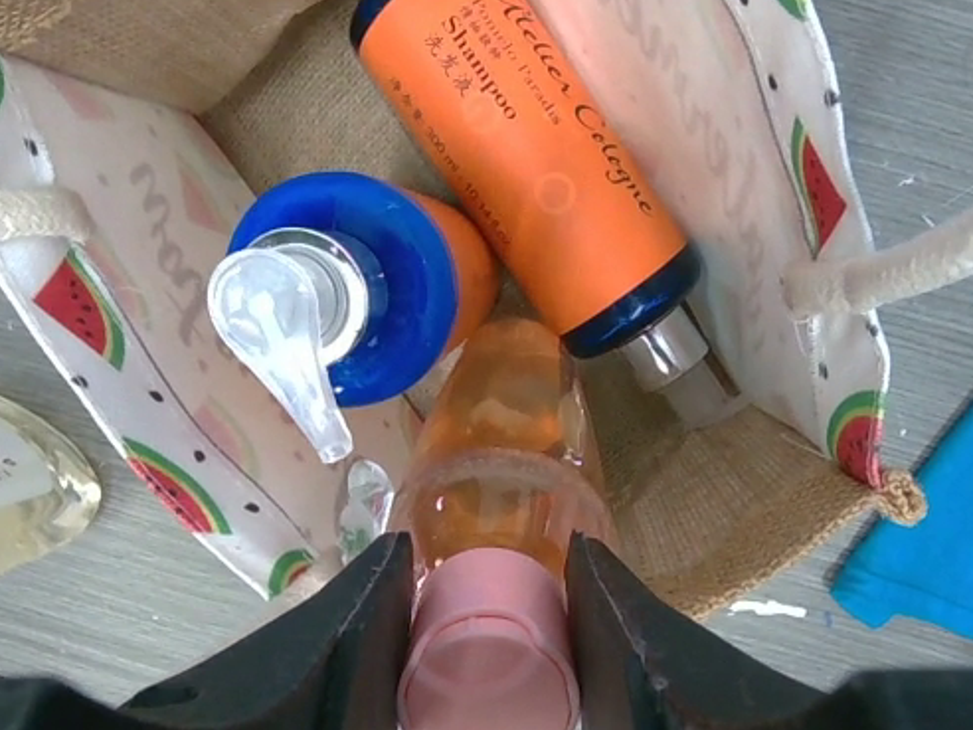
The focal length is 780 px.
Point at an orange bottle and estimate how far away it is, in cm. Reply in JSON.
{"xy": [459, 52], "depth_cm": 23.7}
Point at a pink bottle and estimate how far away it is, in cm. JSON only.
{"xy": [503, 479], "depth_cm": 16.2}
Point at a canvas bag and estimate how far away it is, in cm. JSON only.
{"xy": [705, 68], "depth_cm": 19.3}
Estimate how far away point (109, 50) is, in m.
0.205
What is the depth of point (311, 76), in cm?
29.2
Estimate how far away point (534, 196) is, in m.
0.248
